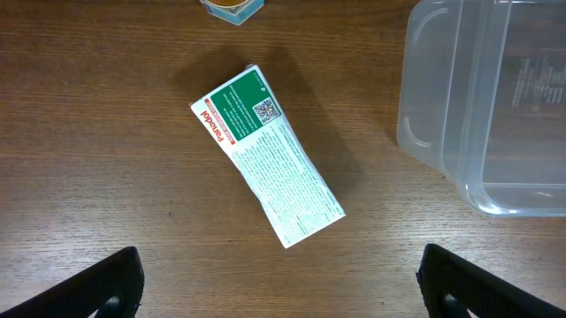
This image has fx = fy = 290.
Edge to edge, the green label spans 34 millimeters.
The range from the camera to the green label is 185 millimeters.
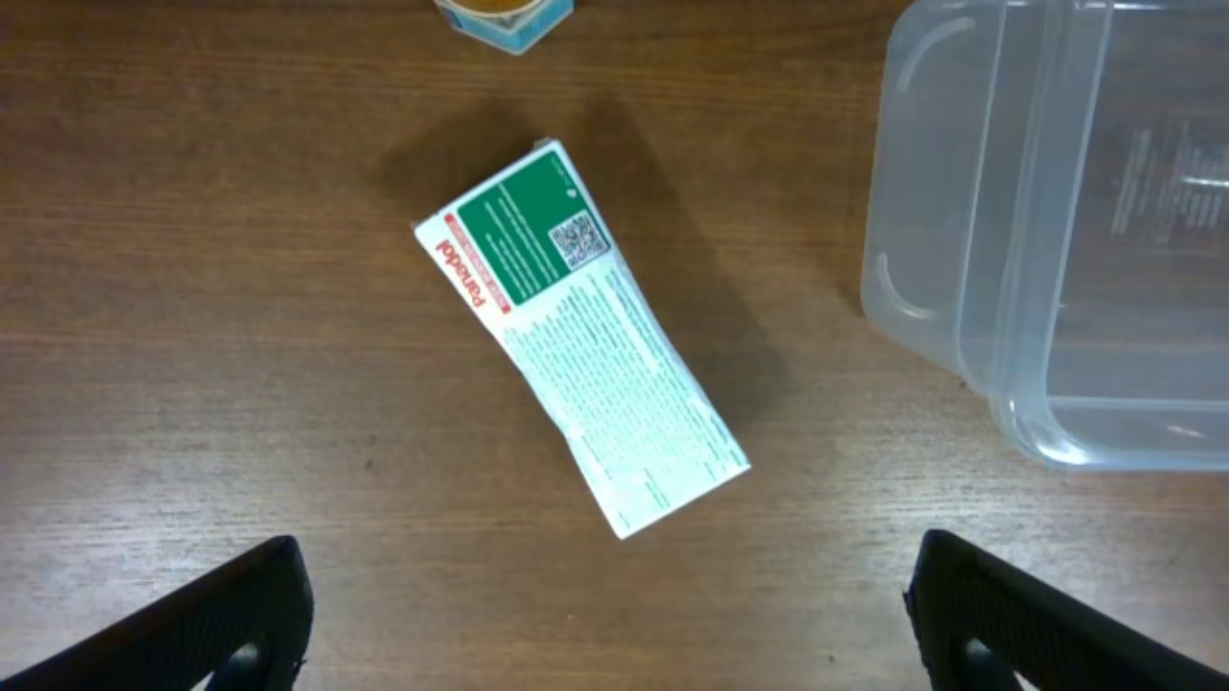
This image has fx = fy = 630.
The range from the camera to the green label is 185 millimeters.
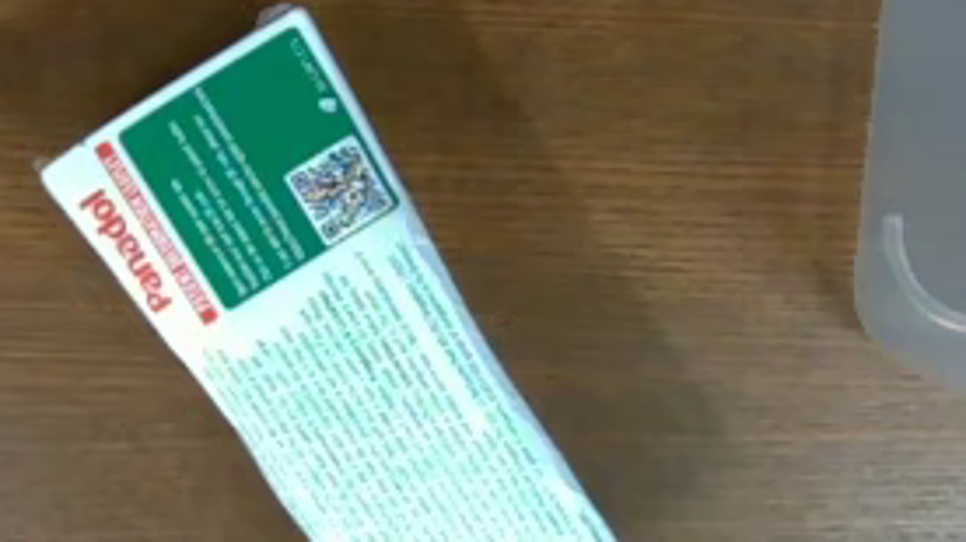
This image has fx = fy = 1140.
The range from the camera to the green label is 185 millimeters.
